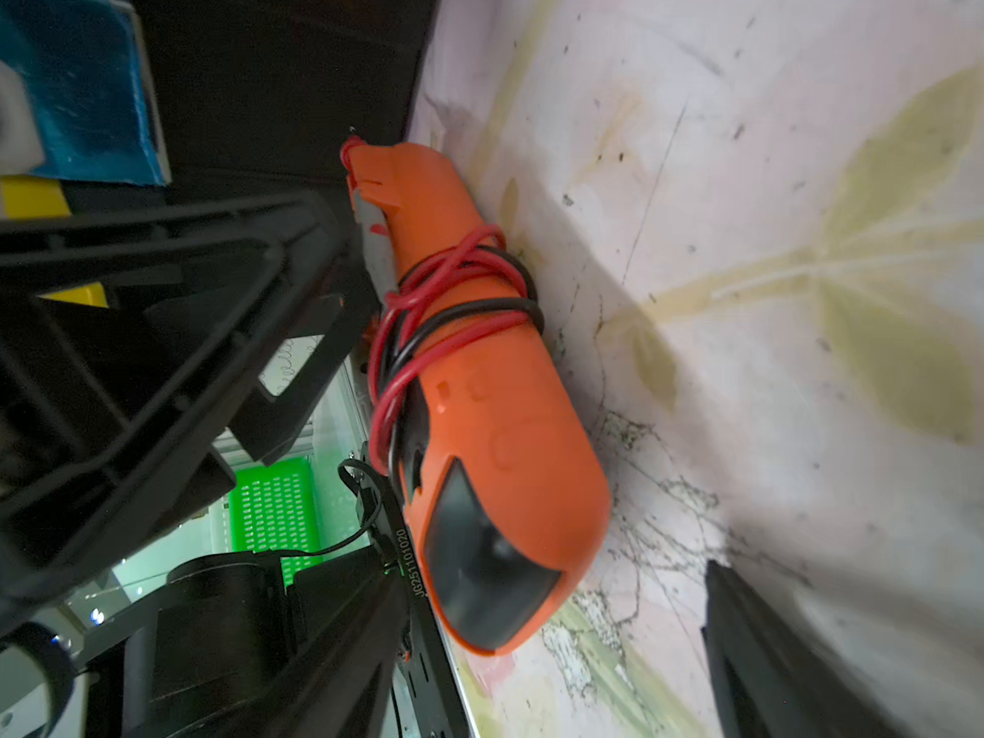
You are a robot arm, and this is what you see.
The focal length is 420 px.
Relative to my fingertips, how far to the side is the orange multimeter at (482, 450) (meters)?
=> 0.015 meters left
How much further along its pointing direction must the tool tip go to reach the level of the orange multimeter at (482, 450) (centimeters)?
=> 1.4 centimeters
